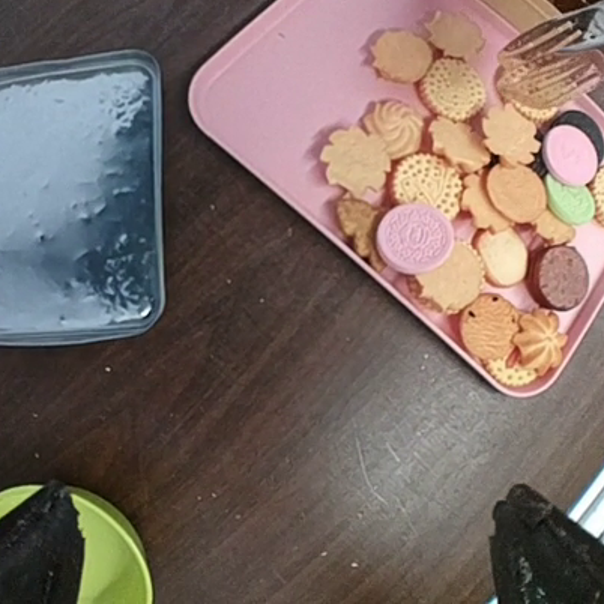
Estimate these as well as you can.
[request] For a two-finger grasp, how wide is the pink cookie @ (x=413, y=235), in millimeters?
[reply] 43 mm, roughly.
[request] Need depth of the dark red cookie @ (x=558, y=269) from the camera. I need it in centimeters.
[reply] Roughly 29.6 cm.
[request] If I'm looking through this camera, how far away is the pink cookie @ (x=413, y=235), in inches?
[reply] I'd estimate 11.1 in.
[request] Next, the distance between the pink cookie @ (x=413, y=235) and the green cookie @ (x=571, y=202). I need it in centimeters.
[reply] I'd say 12.4 cm.
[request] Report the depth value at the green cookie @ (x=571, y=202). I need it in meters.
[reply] Looks like 0.303 m.
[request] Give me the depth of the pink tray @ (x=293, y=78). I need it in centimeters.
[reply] It's 32.0 cm away.
